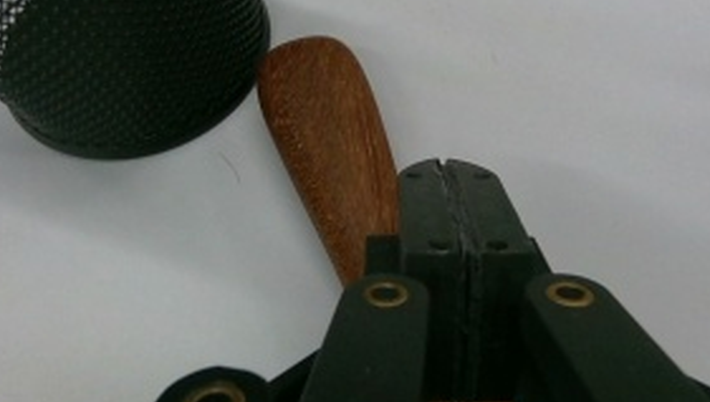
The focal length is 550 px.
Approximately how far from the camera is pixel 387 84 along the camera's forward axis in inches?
6.66

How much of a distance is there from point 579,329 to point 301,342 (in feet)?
0.287

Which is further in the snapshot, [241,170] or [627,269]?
[241,170]

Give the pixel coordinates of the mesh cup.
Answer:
[97, 8]

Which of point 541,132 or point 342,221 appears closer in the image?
point 342,221

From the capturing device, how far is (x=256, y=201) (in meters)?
0.156

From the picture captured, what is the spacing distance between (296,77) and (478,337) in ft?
0.333

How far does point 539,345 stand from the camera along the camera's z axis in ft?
0.214

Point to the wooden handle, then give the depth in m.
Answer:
(334,137), 0.141 m

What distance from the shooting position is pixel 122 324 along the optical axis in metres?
0.144

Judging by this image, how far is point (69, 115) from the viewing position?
0.148m

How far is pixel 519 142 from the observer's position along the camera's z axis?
6.19 inches

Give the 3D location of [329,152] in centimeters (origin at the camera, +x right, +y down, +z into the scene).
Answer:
(-0.6, -1.2, 13.8)

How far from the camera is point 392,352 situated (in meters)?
0.060

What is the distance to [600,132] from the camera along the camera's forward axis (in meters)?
0.156

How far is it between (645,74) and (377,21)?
0.088 metres

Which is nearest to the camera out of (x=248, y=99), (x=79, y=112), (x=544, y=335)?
(x=544, y=335)

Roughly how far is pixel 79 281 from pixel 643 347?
13.7cm

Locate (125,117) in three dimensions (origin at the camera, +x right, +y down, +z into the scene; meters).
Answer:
(-0.062, -0.023, 0.152)
